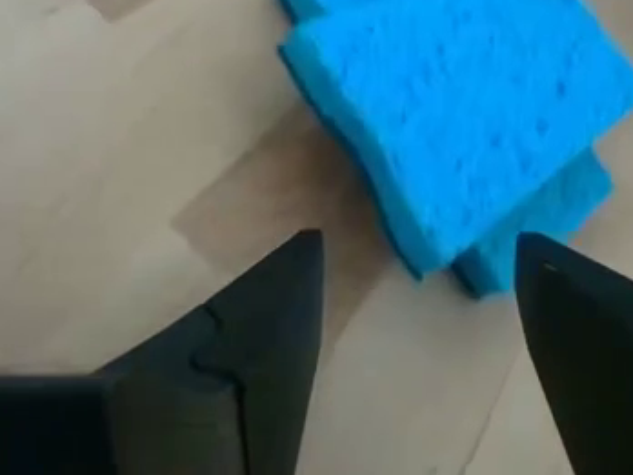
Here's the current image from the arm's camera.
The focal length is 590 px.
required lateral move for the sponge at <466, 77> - right
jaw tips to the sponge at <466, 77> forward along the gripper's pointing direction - 4.8 centimetres
